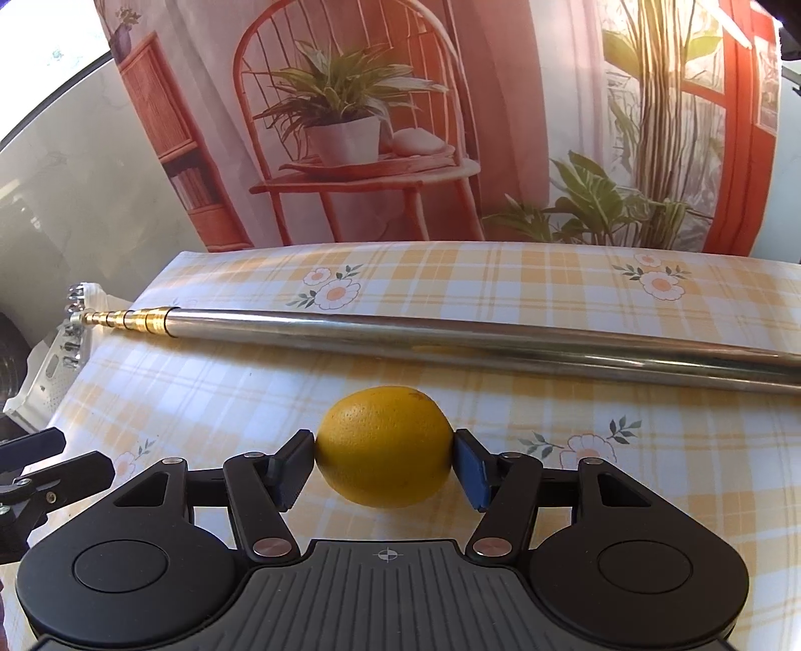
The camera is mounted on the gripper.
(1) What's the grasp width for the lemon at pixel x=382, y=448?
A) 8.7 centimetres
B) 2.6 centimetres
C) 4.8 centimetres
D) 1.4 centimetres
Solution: C
